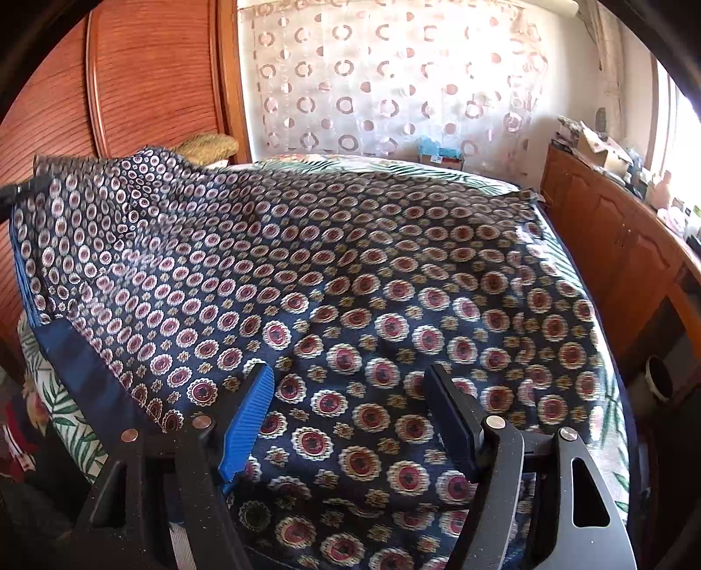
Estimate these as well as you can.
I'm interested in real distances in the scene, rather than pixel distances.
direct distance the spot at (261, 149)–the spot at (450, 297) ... 241.7 centimetres.
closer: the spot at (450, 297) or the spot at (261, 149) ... The spot at (450, 297).
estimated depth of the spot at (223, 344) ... 14.6 centimetres.
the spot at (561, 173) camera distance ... 125.9 centimetres.
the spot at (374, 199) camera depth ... 23.7 centimetres.
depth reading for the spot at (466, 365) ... 12.9 centimetres.
